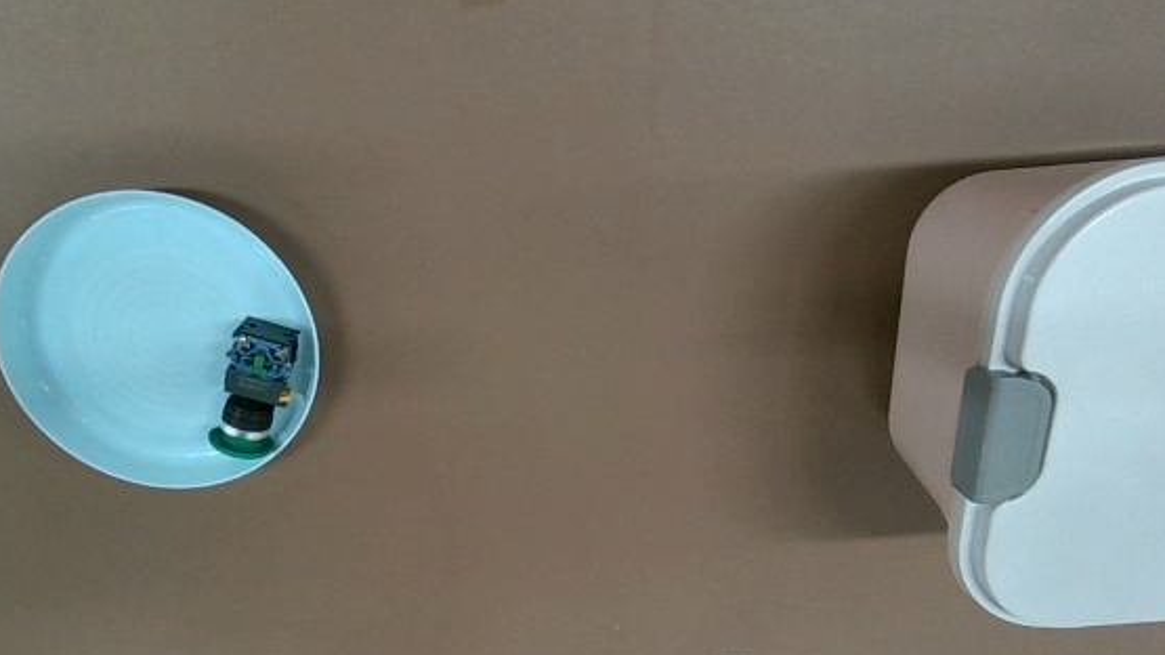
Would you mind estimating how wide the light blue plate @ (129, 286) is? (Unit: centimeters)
18.5 cm
